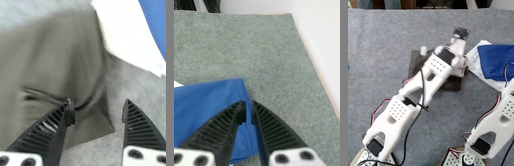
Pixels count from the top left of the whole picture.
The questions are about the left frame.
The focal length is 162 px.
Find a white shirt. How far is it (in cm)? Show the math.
Pixel: (125, 34)
Edges: (107, 49), (149, 29)
Apparent size = √((149 - 107)² + (49 - 29)²) = 47 px
Actual size ≈ 4.8 cm
Depth = focal length × actual size / apparent size = 162 × 4.8 / 47 = 16.5 cm
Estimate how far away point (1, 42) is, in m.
0.172
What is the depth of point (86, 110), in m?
0.187
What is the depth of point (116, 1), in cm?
17.6
